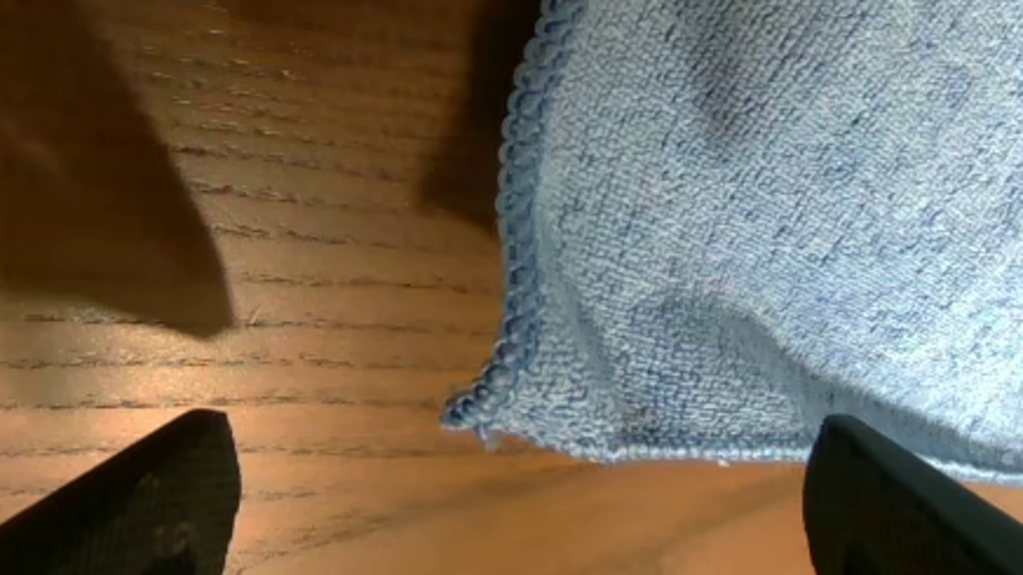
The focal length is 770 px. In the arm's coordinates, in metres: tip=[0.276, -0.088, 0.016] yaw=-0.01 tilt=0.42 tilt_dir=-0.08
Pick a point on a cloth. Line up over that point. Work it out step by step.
Cloth: at (881, 191)
Going straight down, the gripper lands at: (428, 308)
Gap right in the picture ≈ 0.088 m
Gap up in the picture ≈ 0.007 m
Picture right, in the arm's axes = (cos(yaw), sin(yaw)) = (cos(-0.01), sin(-0.01)) = (1.000, -0.010)
Picture up, in the arm's axes = (-sin(yaw), cos(yaw)) = (0.010, 1.000)
Move = gap right × picture right + gap up × picture up = 0.088 × (1.000, -0.010) + 0.007 × (0.010, 1.000) = (0.088, 0.006) m
Target = tip + move = (0.276, -0.088) + (0.088, 0.006) = (0.364, -0.082) m
Distance to move = √(0.088² + 0.006²) = 0.088 m
Lined up already (within 0.02 m)? 0.088 ≥ 0.02, so no
